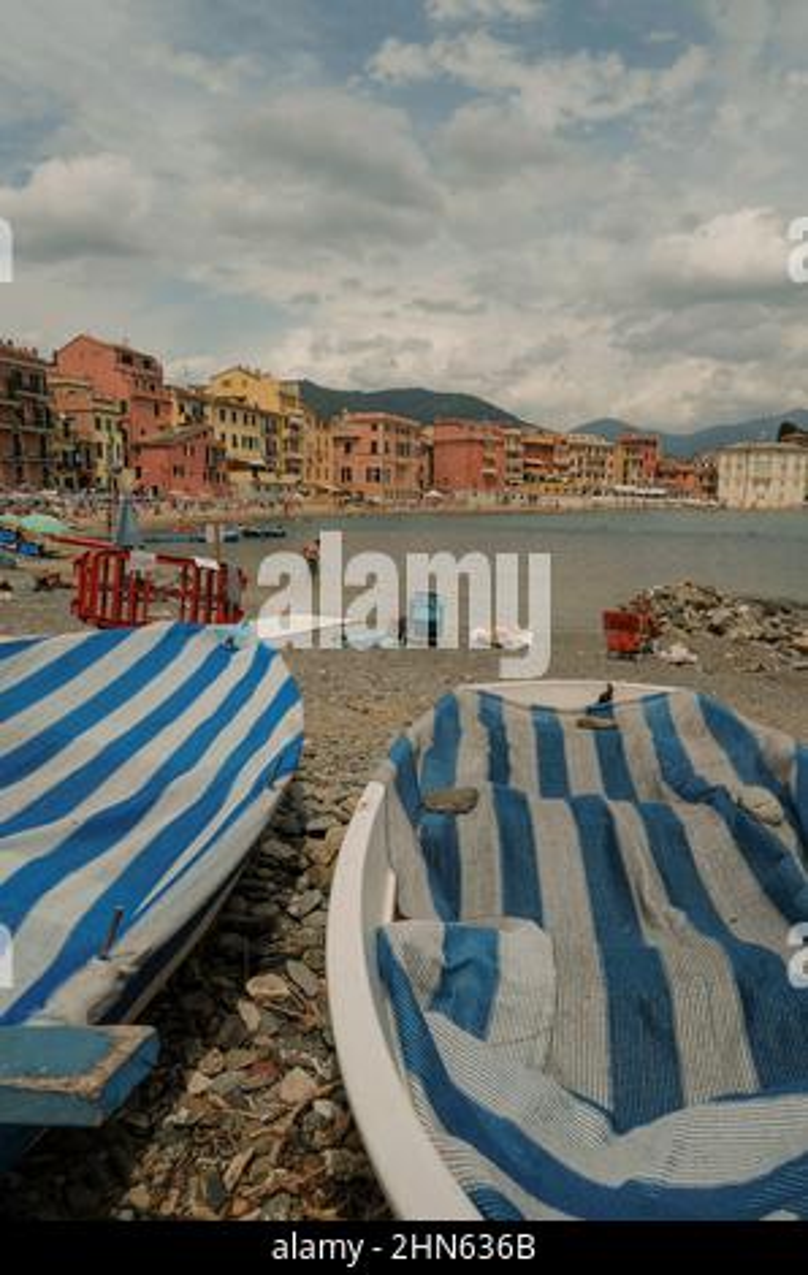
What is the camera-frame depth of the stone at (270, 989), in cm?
346.6
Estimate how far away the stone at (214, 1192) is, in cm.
248.0
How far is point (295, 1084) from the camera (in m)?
2.92
